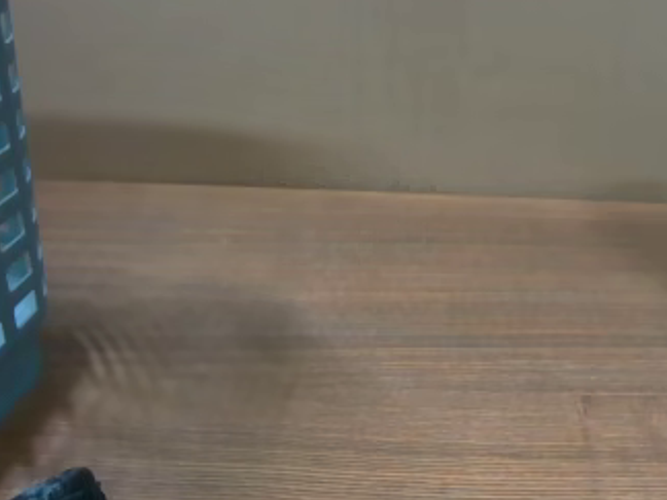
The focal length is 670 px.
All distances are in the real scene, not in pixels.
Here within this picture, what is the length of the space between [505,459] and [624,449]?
0.06m

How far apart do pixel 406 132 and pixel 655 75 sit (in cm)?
22.4

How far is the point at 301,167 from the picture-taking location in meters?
0.64

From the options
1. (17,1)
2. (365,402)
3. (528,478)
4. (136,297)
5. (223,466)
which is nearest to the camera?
(528,478)

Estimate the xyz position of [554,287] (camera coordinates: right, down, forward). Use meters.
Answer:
(0.160, 0.027, 0.466)

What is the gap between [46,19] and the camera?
616 mm

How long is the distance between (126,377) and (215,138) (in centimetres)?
29.6

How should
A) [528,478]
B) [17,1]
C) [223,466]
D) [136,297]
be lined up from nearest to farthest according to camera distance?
[528,478] → [223,466] → [136,297] → [17,1]

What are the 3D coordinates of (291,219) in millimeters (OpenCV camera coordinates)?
(-33, -26, 586)

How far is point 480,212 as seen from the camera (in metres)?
0.58

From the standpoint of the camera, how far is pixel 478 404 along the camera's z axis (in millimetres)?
362

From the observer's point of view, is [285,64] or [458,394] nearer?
[458,394]

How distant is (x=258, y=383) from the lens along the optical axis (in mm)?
391

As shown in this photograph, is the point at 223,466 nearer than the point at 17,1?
Yes

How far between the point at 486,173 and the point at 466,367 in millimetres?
269

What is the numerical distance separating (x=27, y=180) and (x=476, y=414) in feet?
0.85

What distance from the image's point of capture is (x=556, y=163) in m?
0.60

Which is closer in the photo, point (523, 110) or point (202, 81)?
point (523, 110)

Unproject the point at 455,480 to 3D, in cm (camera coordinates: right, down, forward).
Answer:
(5.9, 11.2, 31.5)

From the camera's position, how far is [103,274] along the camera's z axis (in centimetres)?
51.4

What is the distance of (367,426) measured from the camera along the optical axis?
0.35 meters

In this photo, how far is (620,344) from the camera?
40.1 cm

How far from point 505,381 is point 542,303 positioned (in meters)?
0.09
